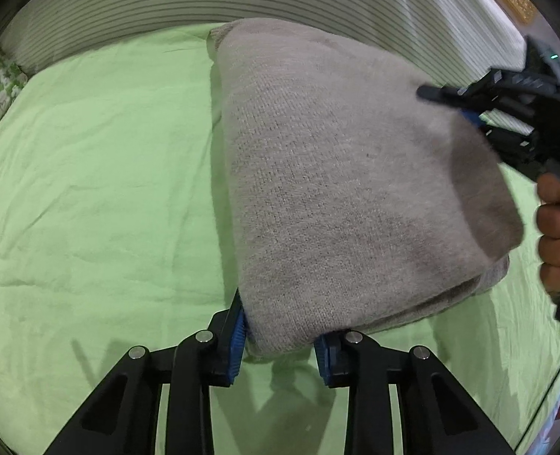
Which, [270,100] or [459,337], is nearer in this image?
[270,100]

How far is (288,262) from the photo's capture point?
0.092m

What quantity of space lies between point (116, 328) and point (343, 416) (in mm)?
148

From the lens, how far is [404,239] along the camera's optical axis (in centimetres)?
9.9

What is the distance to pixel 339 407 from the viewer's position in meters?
0.104

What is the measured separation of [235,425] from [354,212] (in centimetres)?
12.8

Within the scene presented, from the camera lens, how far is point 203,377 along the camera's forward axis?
5.8 cm

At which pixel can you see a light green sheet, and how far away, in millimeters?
[97, 192], 131 millimeters

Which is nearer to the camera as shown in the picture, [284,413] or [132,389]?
[132,389]

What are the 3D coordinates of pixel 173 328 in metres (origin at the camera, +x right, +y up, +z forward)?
(-0.059, -0.055, 0.109)

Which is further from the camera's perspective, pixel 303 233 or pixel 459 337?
pixel 459 337

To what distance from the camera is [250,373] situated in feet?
0.351

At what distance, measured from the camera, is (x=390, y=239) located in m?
0.097

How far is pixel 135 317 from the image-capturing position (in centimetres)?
10.5

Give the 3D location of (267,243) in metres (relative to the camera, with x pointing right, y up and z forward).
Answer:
(-0.005, -0.007, 0.097)

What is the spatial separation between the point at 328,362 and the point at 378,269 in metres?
0.046

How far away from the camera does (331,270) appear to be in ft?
0.295

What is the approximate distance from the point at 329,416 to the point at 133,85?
1.062 ft

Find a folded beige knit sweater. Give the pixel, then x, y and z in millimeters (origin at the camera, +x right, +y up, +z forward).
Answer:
(342,192), at (28, 16, 98)
